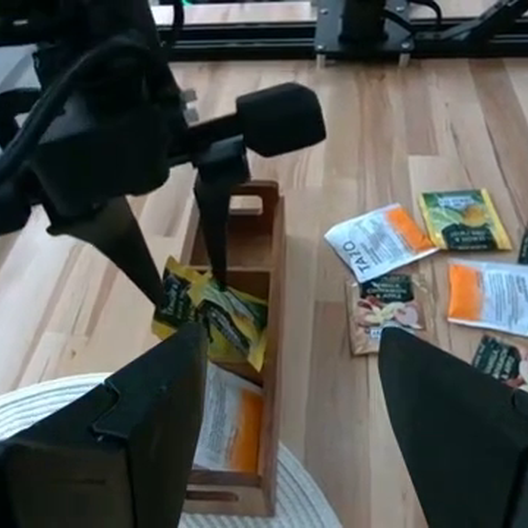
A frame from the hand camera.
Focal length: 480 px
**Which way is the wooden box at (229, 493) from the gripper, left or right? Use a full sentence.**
For alignment with the wooden box at (229, 493), the direction of travel is left.

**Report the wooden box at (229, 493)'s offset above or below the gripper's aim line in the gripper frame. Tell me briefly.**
Move the gripper 0.150 m down.

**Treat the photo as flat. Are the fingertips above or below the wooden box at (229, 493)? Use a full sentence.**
The fingertips appear above the wooden box at (229, 493) in the photo.

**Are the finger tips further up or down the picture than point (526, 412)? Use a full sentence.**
The finger tips are further up in the picture.

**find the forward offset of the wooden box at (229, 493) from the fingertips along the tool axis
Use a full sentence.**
The along-axis distance from the fingertips to the wooden box at (229, 493) works out to 0.106 m.

